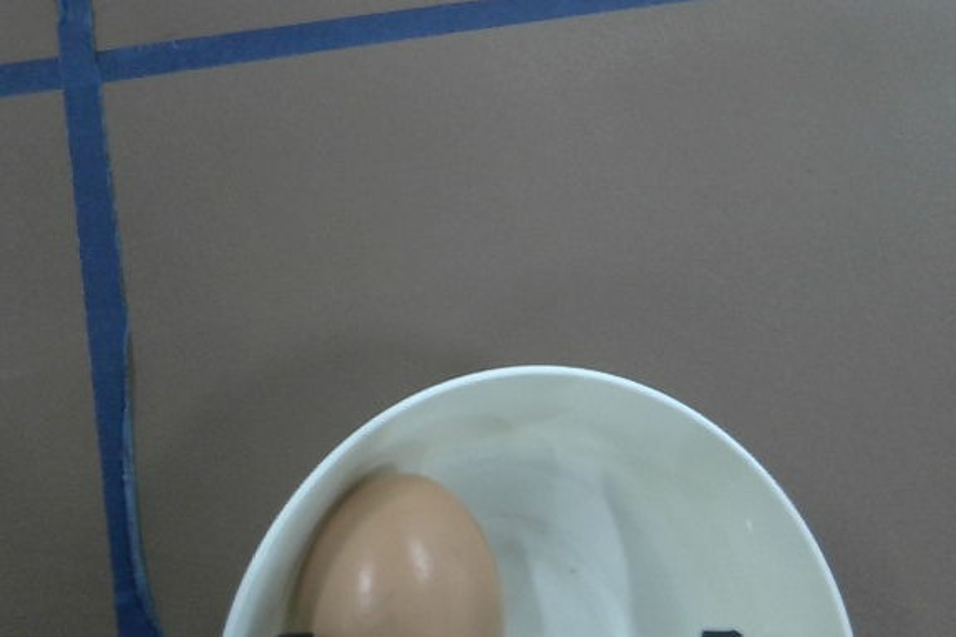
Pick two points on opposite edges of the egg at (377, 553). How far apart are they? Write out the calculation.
Physical size ≈ 3.8 cm
Edges: (307, 553), (492, 553)
Size in the image = 492 - 307 = 185 px
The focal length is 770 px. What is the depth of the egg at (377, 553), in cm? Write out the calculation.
Distance from the camera = focal length × physical size / size in the image = 770 × 3.8 / 185 = 15.8 cm
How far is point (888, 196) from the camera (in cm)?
23.6
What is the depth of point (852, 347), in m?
0.220
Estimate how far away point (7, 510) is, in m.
0.181
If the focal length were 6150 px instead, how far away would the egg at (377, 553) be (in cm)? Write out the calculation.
Distance from the camera = focal length × physical size / size in the image = 6150 × 3.8 / 185 = 126.3 cm
